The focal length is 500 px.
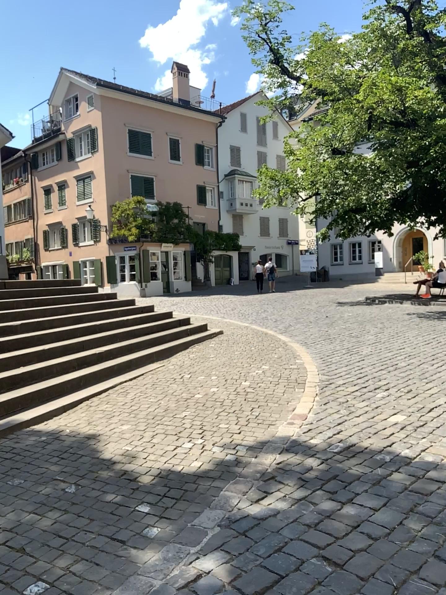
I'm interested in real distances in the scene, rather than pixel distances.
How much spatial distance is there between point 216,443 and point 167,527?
52.3 inches

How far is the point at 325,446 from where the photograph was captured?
4.05m

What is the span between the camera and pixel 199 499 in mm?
3223

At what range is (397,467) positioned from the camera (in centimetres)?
355

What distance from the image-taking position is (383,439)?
4148 mm

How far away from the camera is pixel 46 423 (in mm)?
4684

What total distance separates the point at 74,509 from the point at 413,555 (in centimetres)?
199

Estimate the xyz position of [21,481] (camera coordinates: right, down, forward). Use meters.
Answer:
(-1.43, 1.31, 3.51)

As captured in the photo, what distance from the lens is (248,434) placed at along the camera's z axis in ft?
14.4

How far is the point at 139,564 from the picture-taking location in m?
2.55

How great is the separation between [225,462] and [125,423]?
1.29m

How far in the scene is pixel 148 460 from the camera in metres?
3.87

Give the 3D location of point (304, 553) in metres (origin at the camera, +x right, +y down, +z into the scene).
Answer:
(0.42, 1.33, 2.58)

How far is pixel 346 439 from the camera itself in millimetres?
4184

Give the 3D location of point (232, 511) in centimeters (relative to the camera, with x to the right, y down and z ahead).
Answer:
(5, 133, 306)
